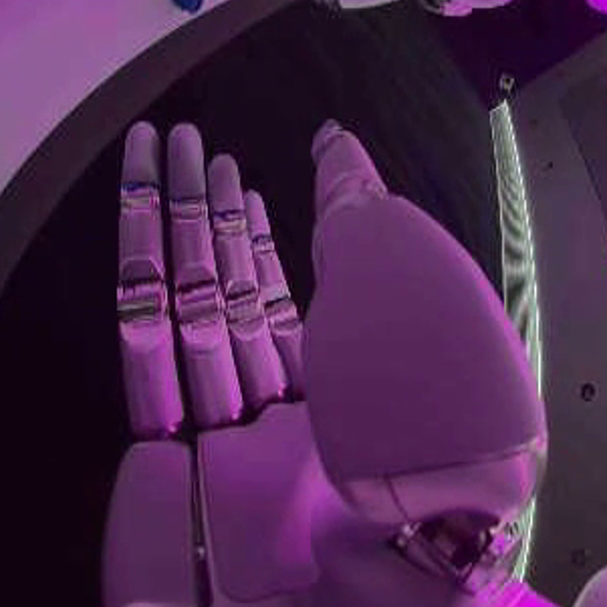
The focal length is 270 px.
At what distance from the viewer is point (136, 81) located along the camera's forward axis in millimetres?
200

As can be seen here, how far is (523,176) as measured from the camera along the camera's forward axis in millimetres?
1685

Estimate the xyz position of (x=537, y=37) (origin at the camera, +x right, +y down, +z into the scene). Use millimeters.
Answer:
(2264, -1981, 1428)

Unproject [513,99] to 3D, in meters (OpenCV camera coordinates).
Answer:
(2.194, -1.634, 1.933)

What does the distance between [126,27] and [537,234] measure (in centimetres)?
227.7

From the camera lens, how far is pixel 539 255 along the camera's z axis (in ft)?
4.71

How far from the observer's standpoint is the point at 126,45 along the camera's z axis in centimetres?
14.7

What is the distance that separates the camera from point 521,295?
149.1 centimetres

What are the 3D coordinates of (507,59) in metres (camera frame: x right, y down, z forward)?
(2.038, -1.894, 1.735)

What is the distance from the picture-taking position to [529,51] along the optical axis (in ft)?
5.14

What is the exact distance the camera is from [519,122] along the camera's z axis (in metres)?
1.82

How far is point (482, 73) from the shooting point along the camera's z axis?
1.95 meters

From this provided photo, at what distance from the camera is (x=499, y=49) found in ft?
5.59
